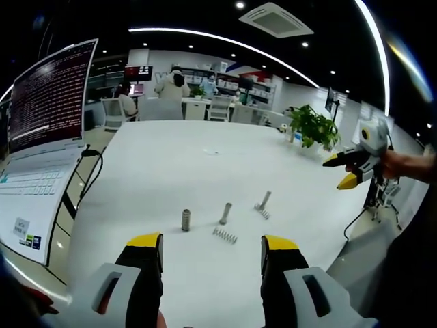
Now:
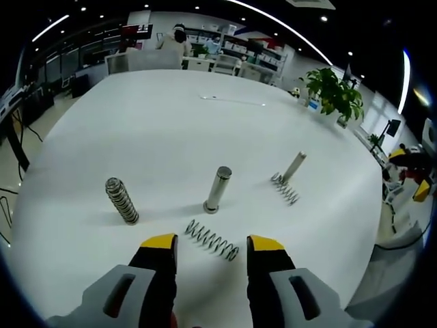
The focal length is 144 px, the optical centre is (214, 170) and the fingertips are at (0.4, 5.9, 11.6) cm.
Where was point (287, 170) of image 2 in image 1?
[263, 201]
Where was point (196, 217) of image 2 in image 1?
[216, 227]
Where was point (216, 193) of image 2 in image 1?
[226, 214]
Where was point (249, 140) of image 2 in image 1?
[242, 184]
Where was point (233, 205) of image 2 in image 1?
[233, 220]
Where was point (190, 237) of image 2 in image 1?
[215, 235]
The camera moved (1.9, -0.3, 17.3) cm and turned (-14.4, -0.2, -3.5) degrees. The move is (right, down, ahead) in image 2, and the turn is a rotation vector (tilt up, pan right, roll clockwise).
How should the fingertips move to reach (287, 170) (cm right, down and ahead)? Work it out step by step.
Same point in image 1: (263, 201)
Lens distortion: too large to triangulate
Depth by eye ≈ 18.9 cm
Right of the camera ≈ 10.5 cm
Down from the camera ≈ 0.0 cm
Offset = (right, down, depth) − fingertips = (10.5, 0.0, 18.9) − (0.4, 5.9, 11.6) = (10.1, -5.9, 7.3) cm
If I closed now, would that point be between the fingertips? no
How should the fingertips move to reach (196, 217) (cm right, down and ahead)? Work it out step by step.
Same point in image 1: (216, 227)
Lens distortion: too large to triangulate
Depth by eye ≈ 14.2 cm
Right of the camera ≈ -1.9 cm
Down from the camera ≈ 4.8 cm
Offset = (right, down, depth) − fingertips = (-1.9, 4.8, 14.2) − (0.4, 5.9, 11.6) = (-2.3, -1.1, 2.6) cm
If I closed now, would that point be between the fingertips? no
